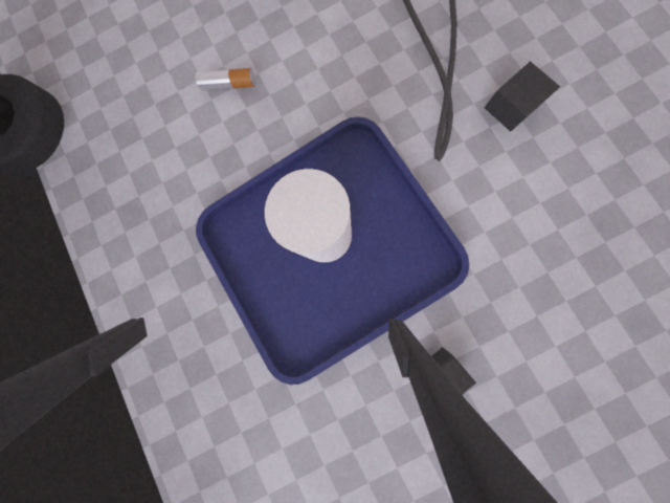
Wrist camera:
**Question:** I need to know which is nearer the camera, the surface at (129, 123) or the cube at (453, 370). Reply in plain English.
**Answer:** For the surface at (129, 123) versus the cube at (453, 370), closer to the camera is the cube at (453, 370).

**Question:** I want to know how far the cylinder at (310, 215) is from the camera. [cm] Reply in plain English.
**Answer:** The cylinder at (310, 215) is at a depth of 13.0 cm.

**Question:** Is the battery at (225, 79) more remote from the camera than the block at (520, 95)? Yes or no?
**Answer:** Yes.

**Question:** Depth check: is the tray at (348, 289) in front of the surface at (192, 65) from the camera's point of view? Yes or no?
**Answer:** Yes.

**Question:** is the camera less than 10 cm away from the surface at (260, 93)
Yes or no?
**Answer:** No.

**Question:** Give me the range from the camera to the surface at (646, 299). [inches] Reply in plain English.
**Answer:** From the lens, the surface at (646, 299) is about 7.4 in away.

